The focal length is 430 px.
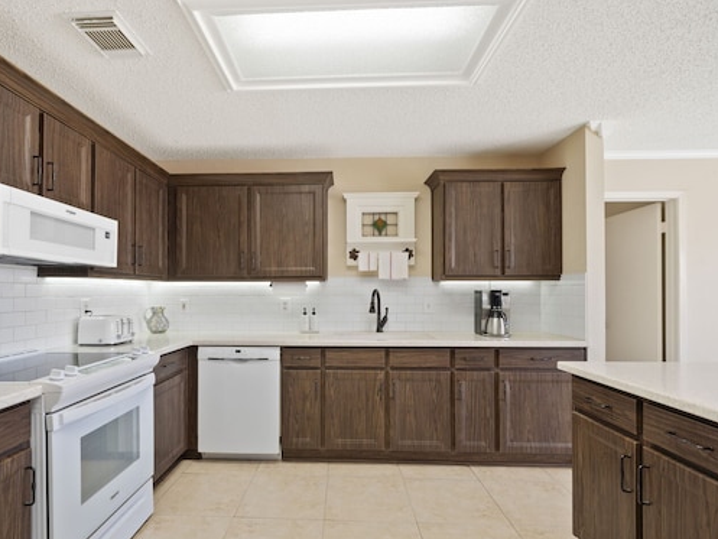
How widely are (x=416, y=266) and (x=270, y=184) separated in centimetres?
146

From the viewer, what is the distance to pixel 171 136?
324 centimetres

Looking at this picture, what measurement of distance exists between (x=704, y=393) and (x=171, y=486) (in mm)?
2842

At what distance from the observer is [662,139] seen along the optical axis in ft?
12.0

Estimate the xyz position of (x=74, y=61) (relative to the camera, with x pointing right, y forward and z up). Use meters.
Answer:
(-1.48, 2.13, 1.08)

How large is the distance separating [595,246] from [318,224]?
206 centimetres

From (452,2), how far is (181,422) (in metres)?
3.02

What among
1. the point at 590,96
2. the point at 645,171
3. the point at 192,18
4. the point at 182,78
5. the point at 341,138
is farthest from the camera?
the point at 645,171

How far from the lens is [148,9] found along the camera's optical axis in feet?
5.83

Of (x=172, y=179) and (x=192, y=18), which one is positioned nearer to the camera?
(x=192, y=18)

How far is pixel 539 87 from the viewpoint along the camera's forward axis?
2653 millimetres

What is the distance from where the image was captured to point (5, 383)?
148 cm

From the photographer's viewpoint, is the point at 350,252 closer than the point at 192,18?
No

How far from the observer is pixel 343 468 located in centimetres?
309

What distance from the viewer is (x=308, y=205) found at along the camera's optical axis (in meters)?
3.58

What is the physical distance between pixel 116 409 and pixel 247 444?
140 centimetres

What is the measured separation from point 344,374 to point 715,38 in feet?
9.10

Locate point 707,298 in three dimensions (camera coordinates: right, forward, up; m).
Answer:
(2.95, 3.98, -0.26)

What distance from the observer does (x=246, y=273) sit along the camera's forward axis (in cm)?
354

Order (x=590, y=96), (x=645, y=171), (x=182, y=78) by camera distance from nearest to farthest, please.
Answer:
(x=182, y=78), (x=590, y=96), (x=645, y=171)

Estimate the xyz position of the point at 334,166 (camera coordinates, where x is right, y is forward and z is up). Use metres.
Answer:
(-0.24, 3.93, 0.92)

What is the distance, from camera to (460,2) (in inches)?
73.1

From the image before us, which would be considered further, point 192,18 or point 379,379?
point 379,379
